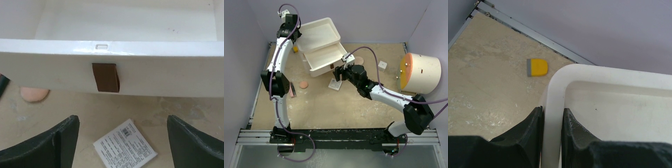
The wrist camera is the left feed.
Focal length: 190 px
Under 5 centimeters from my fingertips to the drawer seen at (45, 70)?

No.

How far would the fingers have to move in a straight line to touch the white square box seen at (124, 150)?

Distance is 18.8 centimeters.

